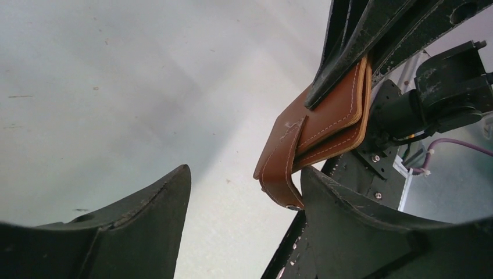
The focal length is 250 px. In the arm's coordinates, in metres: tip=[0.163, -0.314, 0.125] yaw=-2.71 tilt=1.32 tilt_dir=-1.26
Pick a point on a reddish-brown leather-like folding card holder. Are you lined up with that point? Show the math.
Reddish-brown leather-like folding card holder: pixel (315, 133)
Where the gripper would land if lowered vertically: (196, 201)
Offset right in the picture ~ 0.023 m
Offset up in the picture ~ 0.012 m
Picture right, in the arm's axes = (cos(yaw), sin(yaw)) = (cos(-2.71), sin(-2.71)) = (-0.908, -0.418)
Picture up, in the arm's axes = (-sin(yaw), cos(yaw)) = (0.418, -0.908)
Move = offset right * picture right + offset up * picture up = 0.023 * (-0.908, -0.418) + 0.012 * (0.418, -0.908) = (-0.016, -0.021) m
Goal = tip + move = (0.163, -0.314) + (-0.016, -0.021) = (0.147, -0.335) m
Length of the move = sqrt((-0.016)**2 + (-0.021)**2) = 0.026 m
Lined up (within 0.02 m)? 0.026 >= 0.02, so no
